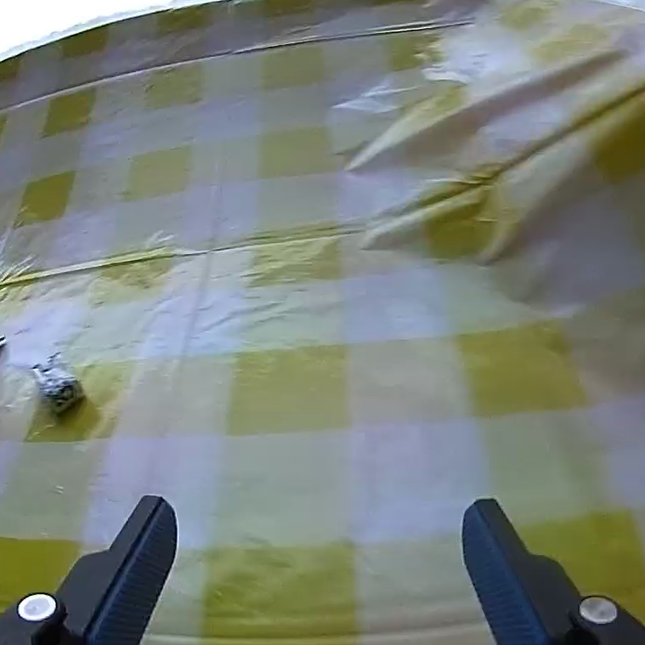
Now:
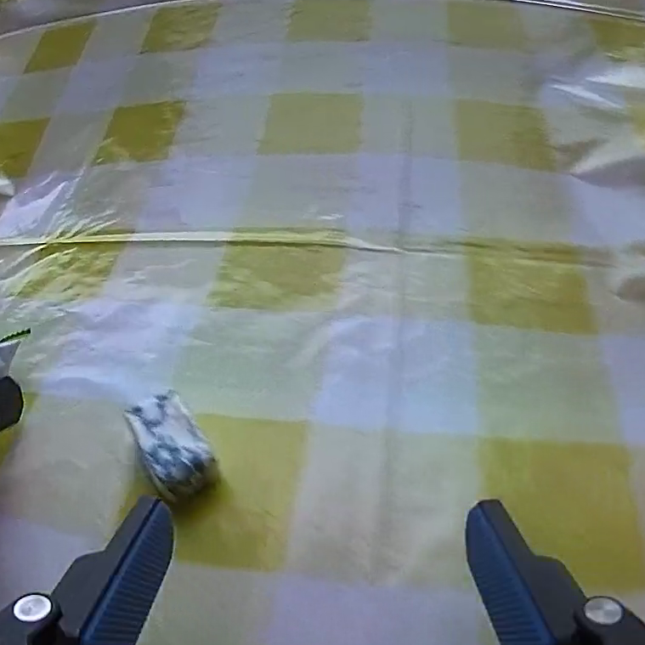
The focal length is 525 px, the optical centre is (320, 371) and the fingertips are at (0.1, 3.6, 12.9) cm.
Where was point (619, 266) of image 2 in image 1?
[370, 228]
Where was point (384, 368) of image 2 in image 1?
[184, 325]
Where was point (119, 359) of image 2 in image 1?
[35, 348]
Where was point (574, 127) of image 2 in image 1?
[352, 134]
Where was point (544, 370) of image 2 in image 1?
[296, 308]
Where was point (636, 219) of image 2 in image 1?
[387, 192]
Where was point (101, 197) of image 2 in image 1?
[22, 250]
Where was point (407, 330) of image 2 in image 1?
[205, 300]
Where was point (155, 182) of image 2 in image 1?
[56, 234]
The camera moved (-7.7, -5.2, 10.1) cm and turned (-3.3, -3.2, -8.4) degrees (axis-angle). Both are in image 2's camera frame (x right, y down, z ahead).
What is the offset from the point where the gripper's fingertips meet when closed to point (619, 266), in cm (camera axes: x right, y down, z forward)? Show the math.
In image 1: (370, 228)
Lens distortion: too large to triangulate
Depth by eye ~ 21.6 cm
Right of the camera ~ 14.2 cm
Down from the camera ~ -5.0 cm
From the fingertips = (right, down, depth) - fingertips = (14.2, -5.0, 21.6) - (0.1, 3.6, 12.9) = (14.1, -8.6, 8.7) cm
If I closed now, would that point be between the fingertips? no
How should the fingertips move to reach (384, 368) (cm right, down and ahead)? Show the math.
In image 1: (184, 325)
Lens distortion: small
Corrected for the turn = (184, 325) rotated by (3.3, 3.2, 8.4) degrees = (224, 278)
Disparity in x = 224 - 384 = -160 px
Pixels from centre = 224 - 320 = -96 px
Depth = (focal length * move right - pixels from centre * move ahead) / disparity = (525 * (-7.7) - (-96) * 10.1) / (-160) = (-4042.5 - (-969.6)) / (-160) = -3072.9 / (-160) = 19.2 cm
Right of the camera = (x - centre x) * depth / focal length = (384 - 320) * 19.2 / 525 = 2.3 cm
Down from the camera = (y - centre y) * depth / focal length = (368 - 371) * 19.2 / 525 = -0.1 cm
From the fingertips = (right, down, depth) - fingertips = (2.3, -0.1, 19.2) - (0.1, 3.6, 12.9) = (2.2, -3.7, 6.3) cm
If I closed now, would that point be between the fingertips? no
